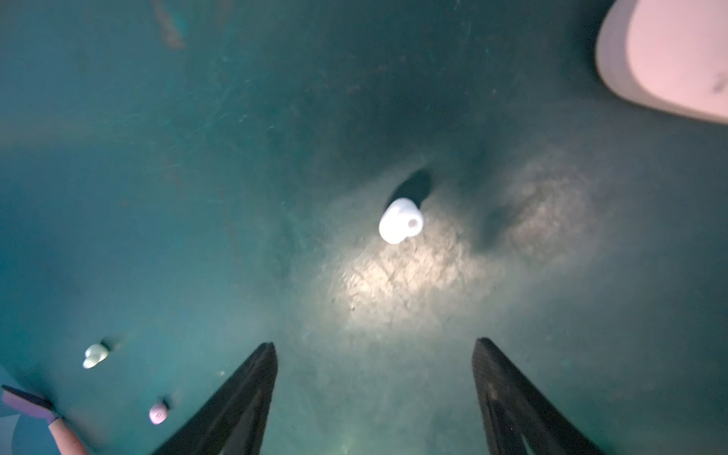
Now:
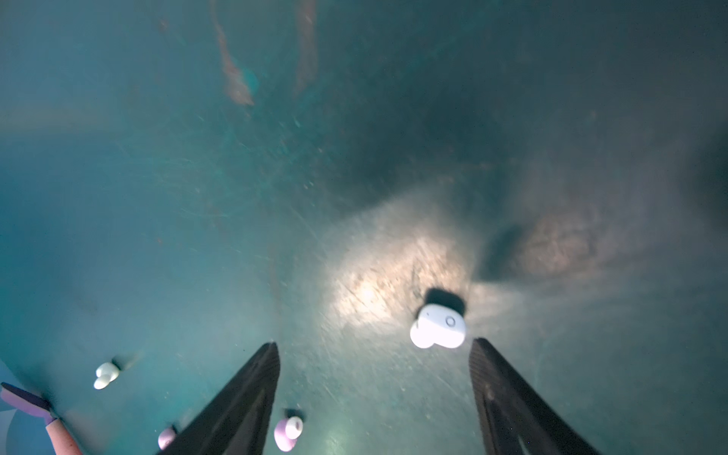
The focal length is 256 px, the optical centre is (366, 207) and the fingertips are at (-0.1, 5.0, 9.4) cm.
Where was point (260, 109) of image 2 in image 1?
[191, 51]
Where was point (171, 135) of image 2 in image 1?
[121, 92]
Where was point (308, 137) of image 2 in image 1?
[235, 70]
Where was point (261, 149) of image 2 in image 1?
[198, 90]
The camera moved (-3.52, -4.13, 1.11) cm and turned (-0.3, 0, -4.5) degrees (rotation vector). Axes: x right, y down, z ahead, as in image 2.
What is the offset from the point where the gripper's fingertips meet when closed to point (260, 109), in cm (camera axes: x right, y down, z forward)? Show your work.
Same point in image 1: (191, 51)
Lens distortion: small
Corrected for the turn = (191, 51) rotated by (0.3, 0, 4.5) degrees = (203, 36)
Disparity in y = 36 - 109 = -73 px
Pixels from centre = 36 - 207 = -171 px
Depth = (focal length * move down - pixels from centre * move ahead) / disparity = (256 * (-4.13) - (-171) * 1.11) / (-73) = (-1057.28 - (-189.81)) / (-73) = -867.47 / (-73) = 11.9 cm
Right of the camera: about -4.9 cm
Down from the camera: about -4.3 cm
Offset = (right, down, depth) - fingertips = (-4.9, -4.3, 11.9) - (-0.1, 5.0, 9.4) = (-4.8, -9.3, 2.5) cm
Between the fingers? no
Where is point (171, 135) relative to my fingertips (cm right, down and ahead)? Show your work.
Same point in image 1: (121, 92)
Lens distortion: small
Corrected for the turn = (121, 92) rotated by (0.3, 0, 4.5) degrees = (130, 71)
Disparity in y = 71 - 135 = -64 px
Pixels from centre = 71 - 207 = -136 px
Depth = (focal length * move down - pixels from centre * move ahead) / disparity = (256 * (-4.13) - (-136) * 1.11) / (-64) = (-1057.28 - (-150.96)) / (-64) = -906.32 / (-64) = 14.2 cm
Right of the camera: about -10.9 cm
Down from the camera: about -3.7 cm
Offset = (right, down, depth) - fingertips = (-10.9, -3.7, 14.2) - (-0.1, 5.0, 9.4) = (-10.8, -8.7, 4.8) cm
Between the fingers? no
